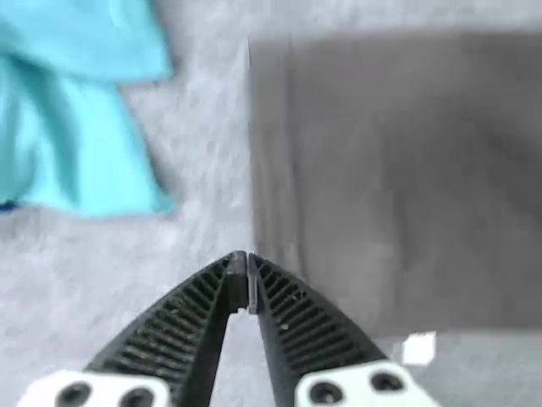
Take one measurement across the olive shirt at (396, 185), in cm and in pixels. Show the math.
Actual size ~ 16.2 cm
Edges: (395, 33), (398, 336)
Size in the image = sqrt((398 - 395)**2 + (336 - 33)**2) = 303 px
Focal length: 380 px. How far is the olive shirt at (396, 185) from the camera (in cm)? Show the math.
Distance = focal length * actual size / size in the image = 380 * 16.2 / 303 = 20.3 cm
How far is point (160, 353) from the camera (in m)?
0.085
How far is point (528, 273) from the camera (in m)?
0.212
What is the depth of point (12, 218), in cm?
21.2
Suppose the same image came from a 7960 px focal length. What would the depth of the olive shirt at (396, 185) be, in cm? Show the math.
Distance = focal length * actual size / size in the image = 7960 * 16.2 / 303 = 425.6 cm
